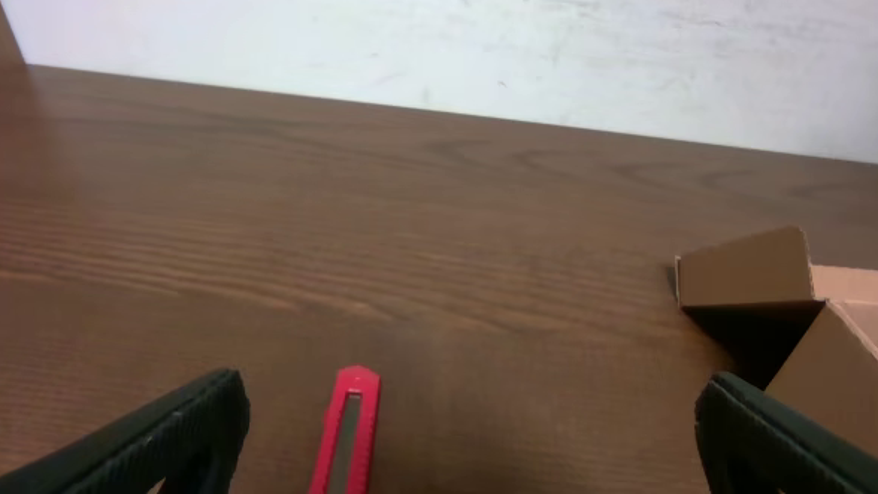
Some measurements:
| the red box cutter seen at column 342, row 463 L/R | left |
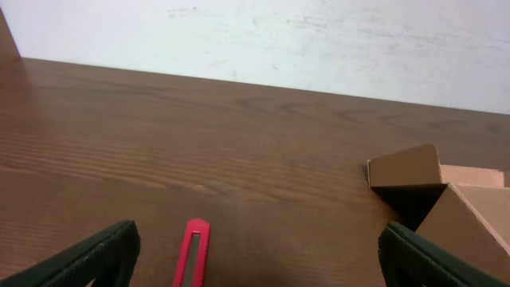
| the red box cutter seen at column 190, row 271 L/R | left |
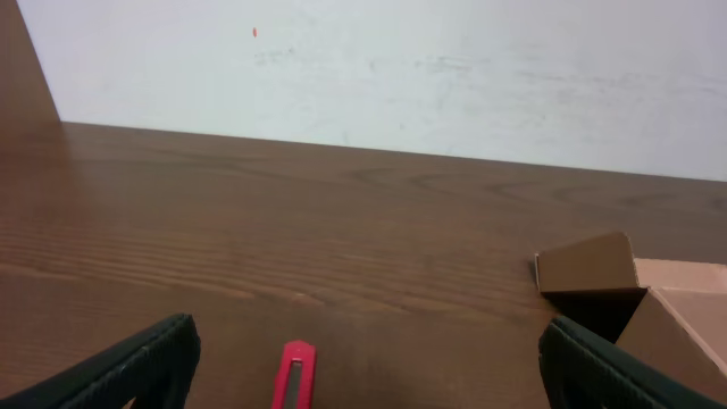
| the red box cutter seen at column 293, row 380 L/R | left |
